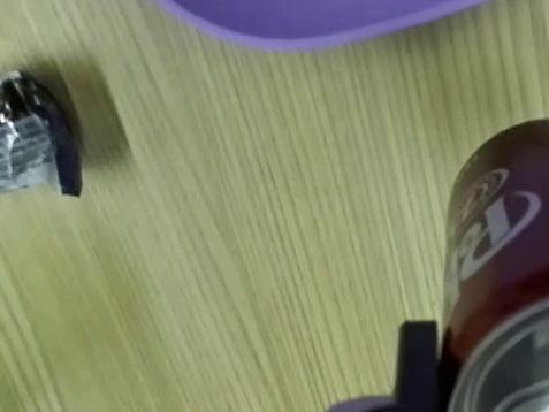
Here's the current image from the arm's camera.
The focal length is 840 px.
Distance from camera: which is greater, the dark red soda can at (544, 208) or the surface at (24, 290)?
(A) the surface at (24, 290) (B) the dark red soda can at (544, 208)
A
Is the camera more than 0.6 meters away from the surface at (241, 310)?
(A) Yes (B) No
B
